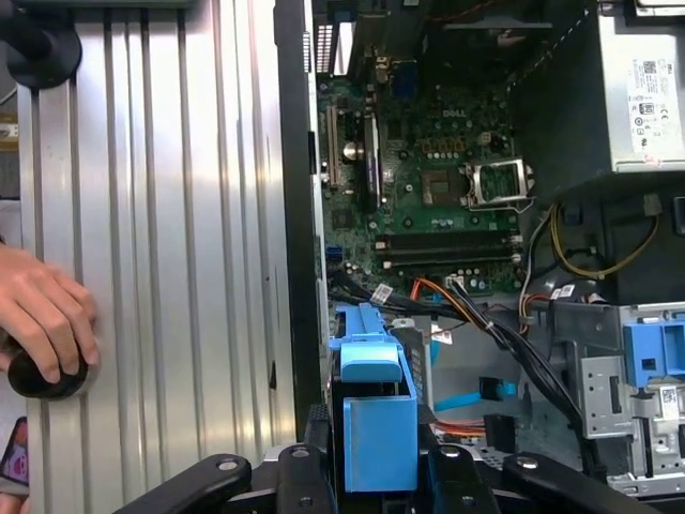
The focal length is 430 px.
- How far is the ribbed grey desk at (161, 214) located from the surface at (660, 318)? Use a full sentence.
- The 3D distance between the ribbed grey desk at (161, 214) and the surface at (660, 318) comes to 47.3 cm.
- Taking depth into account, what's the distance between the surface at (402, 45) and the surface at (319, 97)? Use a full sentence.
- distance from the surface at (402, 45) to the surface at (319, 97) is roughly 10.6 cm
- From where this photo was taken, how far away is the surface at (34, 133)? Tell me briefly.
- The surface at (34, 133) sits 45.8 cm from the camera.
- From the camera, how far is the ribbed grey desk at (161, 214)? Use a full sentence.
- The camera depth at the ribbed grey desk at (161, 214) is 46.2 cm.
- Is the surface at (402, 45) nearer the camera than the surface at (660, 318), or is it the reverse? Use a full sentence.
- Comparing how far the surface at (402, 45) and the surface at (660, 318) are from the camera, the nearer is the surface at (660, 318).
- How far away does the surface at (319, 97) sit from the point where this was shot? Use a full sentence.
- Seen from the camera, the surface at (319, 97) lies at a depth of 46.1 cm.
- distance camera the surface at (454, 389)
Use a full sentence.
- The distance from the camera to the surface at (454, 389) is 46.4 cm.
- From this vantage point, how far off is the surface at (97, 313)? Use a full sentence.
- From the lens, the surface at (97, 313) is about 45.1 cm away.
